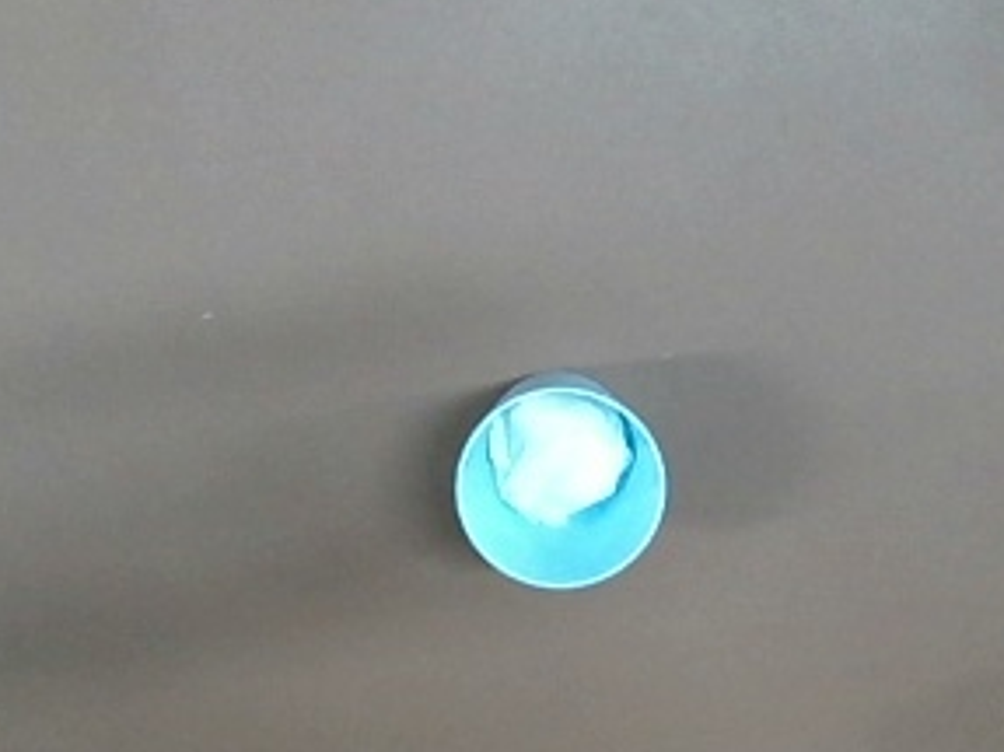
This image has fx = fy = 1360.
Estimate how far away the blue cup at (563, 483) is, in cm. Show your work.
Physical size: about 8.5 cm
Endpoints: (487, 560), (633, 414)
Apparent size = sqrt((633 - 487)^2 + (560 - 414)^2) = 206 px
Depth = focal length * physical size / apparent size = 1360 * 8.5 / 206 = 56.1 cm
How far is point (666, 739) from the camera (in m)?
0.61
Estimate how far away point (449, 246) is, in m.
0.55
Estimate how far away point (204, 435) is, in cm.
57.6
